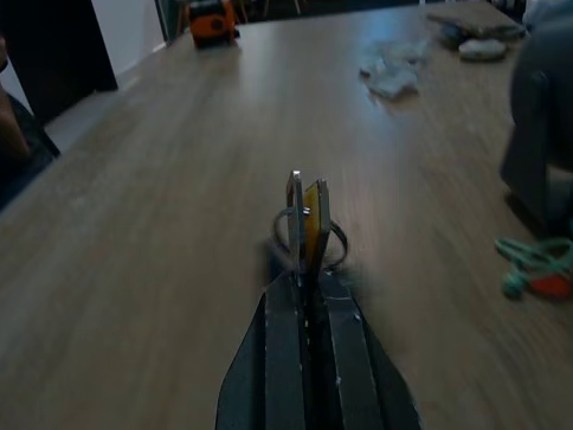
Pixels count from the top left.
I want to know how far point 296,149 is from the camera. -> 489 mm.
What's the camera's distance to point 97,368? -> 275 mm.
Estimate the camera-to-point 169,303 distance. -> 315 mm.
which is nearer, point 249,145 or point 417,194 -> Point 417,194.
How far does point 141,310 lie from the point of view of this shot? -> 314 mm.
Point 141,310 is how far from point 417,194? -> 223 mm.
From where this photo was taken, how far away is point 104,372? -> 272 mm.
